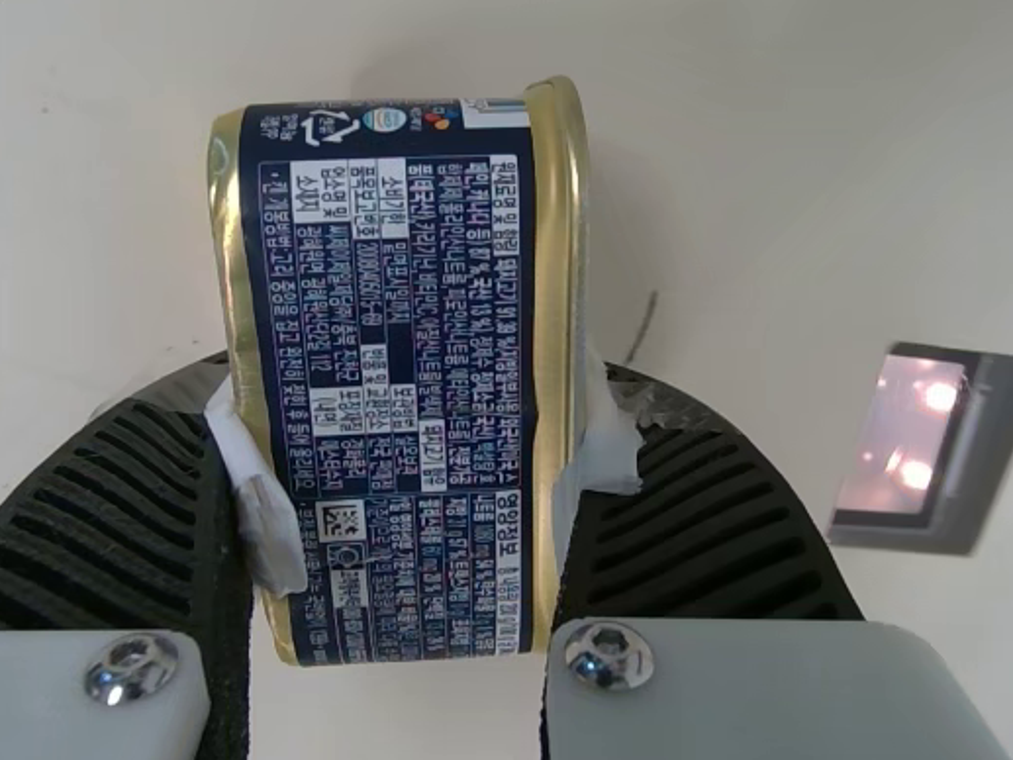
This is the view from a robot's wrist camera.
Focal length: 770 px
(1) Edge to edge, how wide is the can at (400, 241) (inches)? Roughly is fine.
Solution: ~2 inches
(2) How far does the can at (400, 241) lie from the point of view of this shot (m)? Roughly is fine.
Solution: ~0.09 meters
